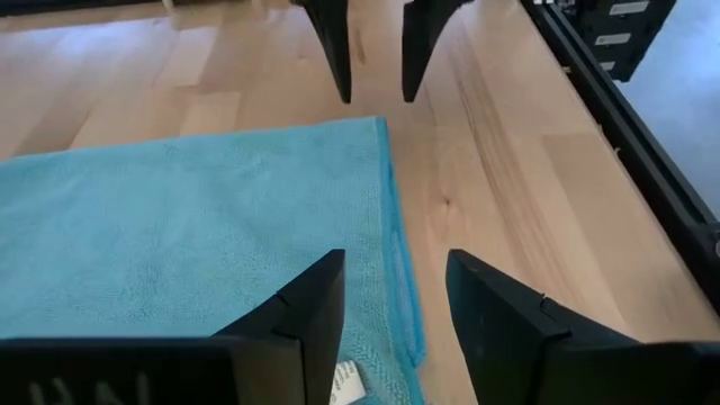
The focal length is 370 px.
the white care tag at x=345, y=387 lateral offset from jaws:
1.9 centimetres to the left
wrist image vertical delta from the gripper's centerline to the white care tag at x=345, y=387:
8.9 centimetres down
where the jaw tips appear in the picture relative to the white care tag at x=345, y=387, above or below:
above
